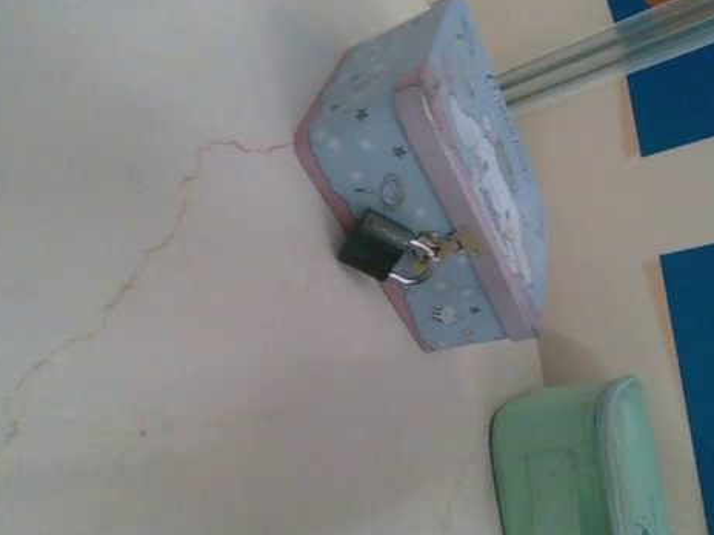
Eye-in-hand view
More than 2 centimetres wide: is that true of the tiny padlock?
yes
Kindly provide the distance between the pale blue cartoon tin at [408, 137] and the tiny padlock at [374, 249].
It's about 6.1 centimetres.
